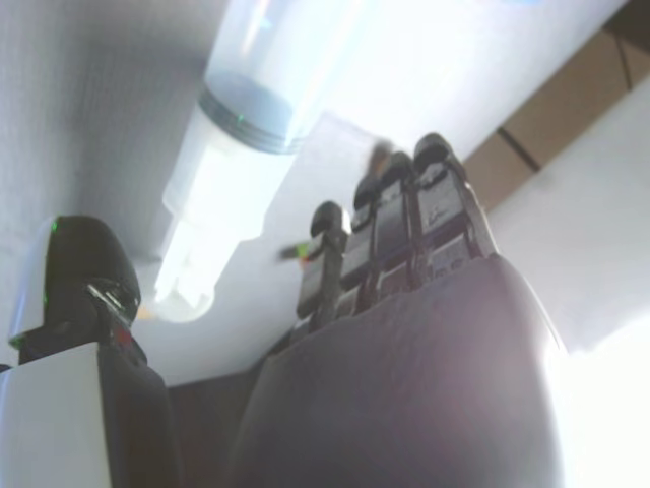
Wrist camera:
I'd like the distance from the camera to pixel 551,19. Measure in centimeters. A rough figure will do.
32 centimeters.
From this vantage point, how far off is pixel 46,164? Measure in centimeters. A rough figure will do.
23 centimeters.
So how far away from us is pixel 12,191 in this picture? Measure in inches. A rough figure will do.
9 inches.
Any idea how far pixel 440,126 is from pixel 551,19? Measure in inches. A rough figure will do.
6 inches.
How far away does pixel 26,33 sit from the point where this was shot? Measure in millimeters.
170 millimeters.
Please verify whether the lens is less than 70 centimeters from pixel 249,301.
Yes.
